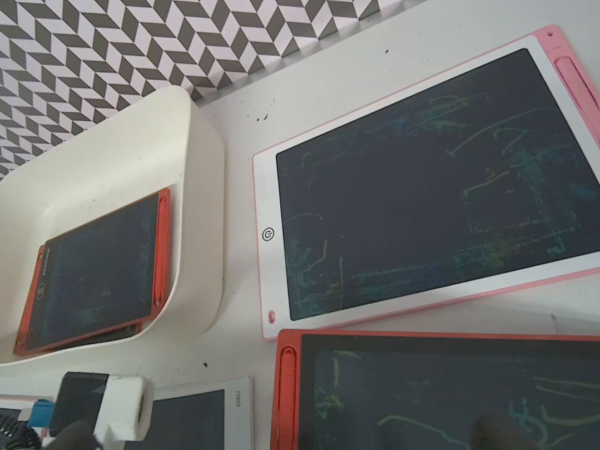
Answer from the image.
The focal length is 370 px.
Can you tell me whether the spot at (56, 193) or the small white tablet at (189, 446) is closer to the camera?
The small white tablet at (189, 446).
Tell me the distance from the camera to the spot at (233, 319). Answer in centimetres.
34.2 cm.
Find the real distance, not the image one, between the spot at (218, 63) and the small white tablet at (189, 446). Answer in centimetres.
40.6 cm.
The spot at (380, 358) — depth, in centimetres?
25.8 cm.
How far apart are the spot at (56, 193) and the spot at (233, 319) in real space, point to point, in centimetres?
36.9 cm.
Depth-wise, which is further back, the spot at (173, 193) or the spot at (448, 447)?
The spot at (173, 193).
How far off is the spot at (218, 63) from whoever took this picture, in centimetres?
47.2 cm.
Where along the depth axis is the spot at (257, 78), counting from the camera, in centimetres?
47.7 cm.
